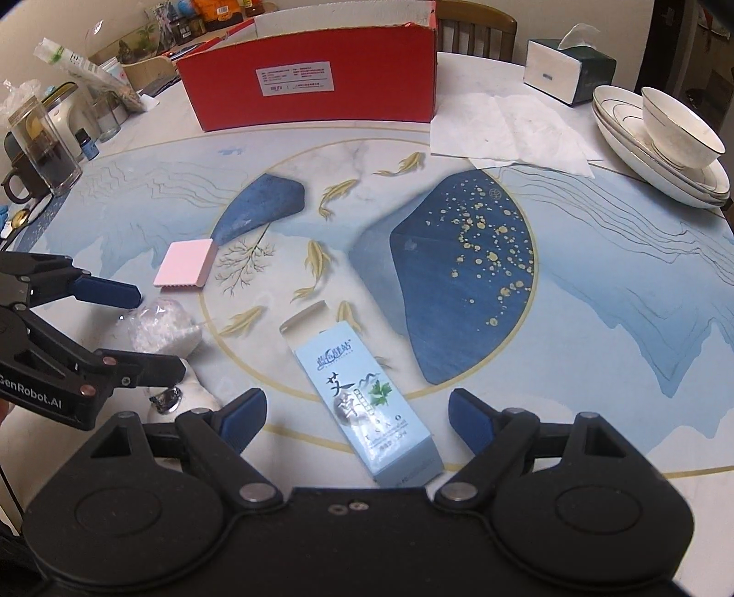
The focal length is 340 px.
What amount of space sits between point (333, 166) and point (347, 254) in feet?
0.349

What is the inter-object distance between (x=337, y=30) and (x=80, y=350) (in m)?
0.312

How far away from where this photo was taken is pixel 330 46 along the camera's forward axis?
0.806 feet

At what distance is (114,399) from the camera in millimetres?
189

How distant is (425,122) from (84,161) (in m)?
0.577

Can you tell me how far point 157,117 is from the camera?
43.5cm

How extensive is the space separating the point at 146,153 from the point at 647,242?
585 millimetres

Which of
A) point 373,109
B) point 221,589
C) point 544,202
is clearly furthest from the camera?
point 373,109

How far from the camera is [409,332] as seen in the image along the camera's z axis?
0.643 ft

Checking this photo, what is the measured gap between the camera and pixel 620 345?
17.4cm

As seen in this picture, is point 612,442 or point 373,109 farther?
point 373,109

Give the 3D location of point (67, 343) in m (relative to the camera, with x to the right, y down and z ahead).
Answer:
(-0.133, 0.014, 0.113)

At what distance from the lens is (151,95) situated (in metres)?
0.503

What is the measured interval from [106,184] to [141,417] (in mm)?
353

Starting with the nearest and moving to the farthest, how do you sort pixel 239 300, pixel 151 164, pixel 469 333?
pixel 469 333
pixel 239 300
pixel 151 164

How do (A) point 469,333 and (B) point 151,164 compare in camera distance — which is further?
(B) point 151,164

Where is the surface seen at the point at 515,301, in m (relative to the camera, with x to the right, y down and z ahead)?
(0.097, -0.008, 0.198)

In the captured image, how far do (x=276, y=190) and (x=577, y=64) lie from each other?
0.401 metres

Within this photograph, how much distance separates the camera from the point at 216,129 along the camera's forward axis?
355 millimetres

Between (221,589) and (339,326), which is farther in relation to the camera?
(339,326)

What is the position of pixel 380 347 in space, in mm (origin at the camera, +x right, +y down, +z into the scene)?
(12, 19, 193)

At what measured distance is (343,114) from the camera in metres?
0.319

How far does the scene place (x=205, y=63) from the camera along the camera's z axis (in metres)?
0.266
